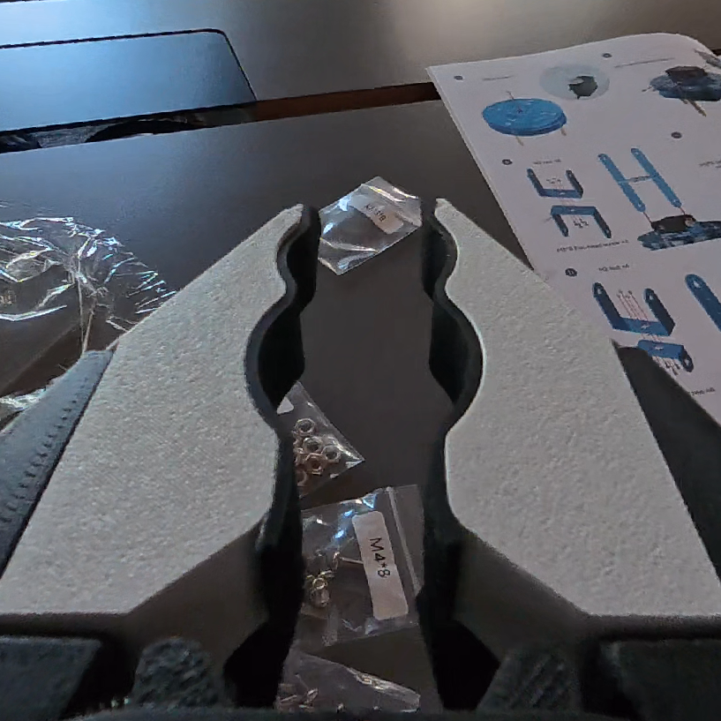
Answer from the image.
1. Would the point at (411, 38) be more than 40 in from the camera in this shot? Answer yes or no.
No.
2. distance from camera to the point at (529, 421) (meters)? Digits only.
0.085
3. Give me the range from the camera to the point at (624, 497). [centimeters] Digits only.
7.6
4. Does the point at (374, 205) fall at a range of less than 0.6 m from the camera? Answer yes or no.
Yes.
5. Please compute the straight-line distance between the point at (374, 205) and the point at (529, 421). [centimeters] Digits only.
26.0
